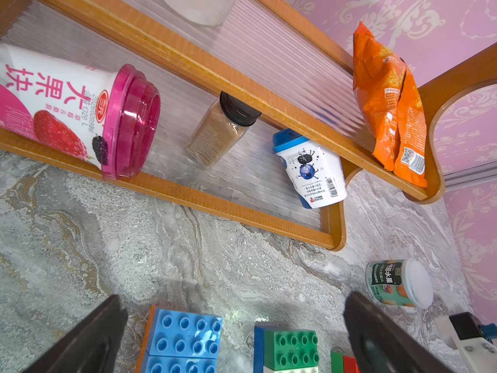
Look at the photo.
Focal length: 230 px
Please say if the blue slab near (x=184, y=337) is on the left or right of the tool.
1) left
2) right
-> 1)
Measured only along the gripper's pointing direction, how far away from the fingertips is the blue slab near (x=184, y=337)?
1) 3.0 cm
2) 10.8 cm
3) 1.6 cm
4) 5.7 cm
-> 4)
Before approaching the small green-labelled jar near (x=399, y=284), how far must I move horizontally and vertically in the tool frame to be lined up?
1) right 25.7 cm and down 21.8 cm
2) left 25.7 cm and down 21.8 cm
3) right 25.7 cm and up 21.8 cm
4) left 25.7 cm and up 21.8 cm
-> 1)
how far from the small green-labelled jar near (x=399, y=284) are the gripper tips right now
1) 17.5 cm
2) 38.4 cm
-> 2)
